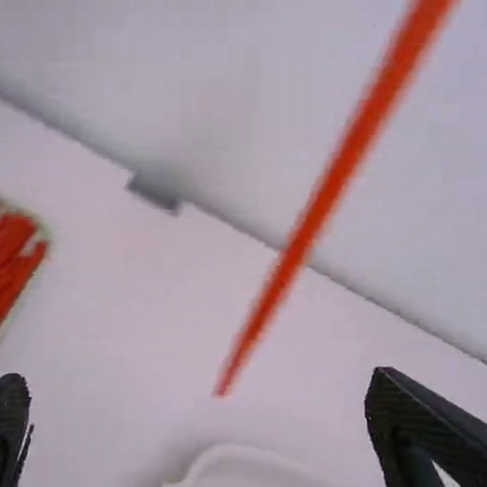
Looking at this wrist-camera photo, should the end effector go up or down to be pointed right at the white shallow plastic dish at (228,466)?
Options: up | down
down
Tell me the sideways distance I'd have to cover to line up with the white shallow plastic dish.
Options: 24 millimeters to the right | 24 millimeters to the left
24 millimeters to the right
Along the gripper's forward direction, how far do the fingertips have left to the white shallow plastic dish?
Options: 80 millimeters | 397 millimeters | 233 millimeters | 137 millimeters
137 millimeters
